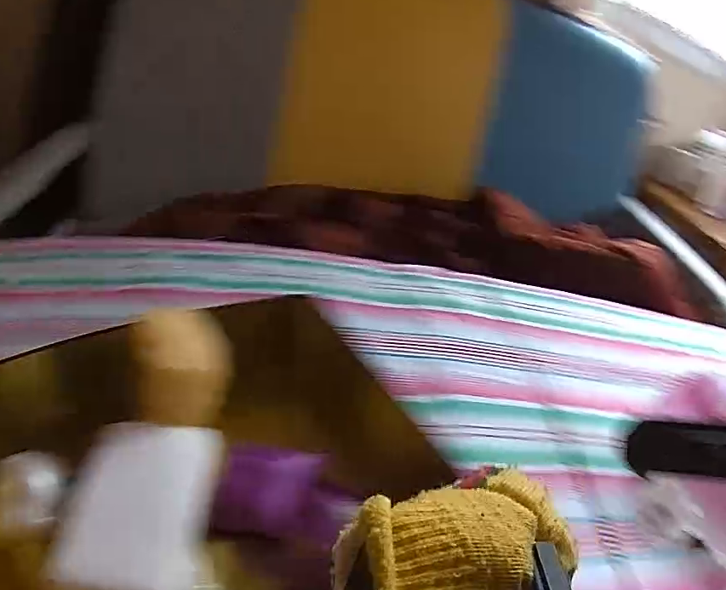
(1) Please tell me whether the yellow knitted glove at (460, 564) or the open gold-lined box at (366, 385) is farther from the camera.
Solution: I'd go with the open gold-lined box.
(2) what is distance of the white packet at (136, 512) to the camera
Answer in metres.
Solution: Close to 0.200 m.
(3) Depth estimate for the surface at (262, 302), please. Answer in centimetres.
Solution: It's roughly 33.0 cm from the lens.
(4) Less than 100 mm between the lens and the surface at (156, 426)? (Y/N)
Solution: N
